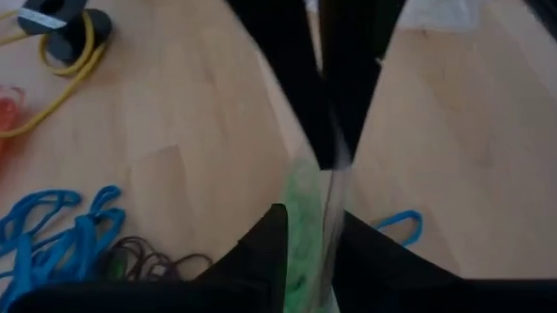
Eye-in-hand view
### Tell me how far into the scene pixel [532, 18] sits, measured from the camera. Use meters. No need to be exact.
0.27 m.

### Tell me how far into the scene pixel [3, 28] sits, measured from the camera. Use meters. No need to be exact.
0.33 m.

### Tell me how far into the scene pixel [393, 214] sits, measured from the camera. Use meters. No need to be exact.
0.22 m.

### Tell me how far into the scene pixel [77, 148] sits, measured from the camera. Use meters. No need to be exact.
0.27 m.

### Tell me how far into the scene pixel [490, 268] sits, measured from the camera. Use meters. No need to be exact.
0.20 m.

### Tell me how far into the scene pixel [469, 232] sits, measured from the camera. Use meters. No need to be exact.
0.21 m.

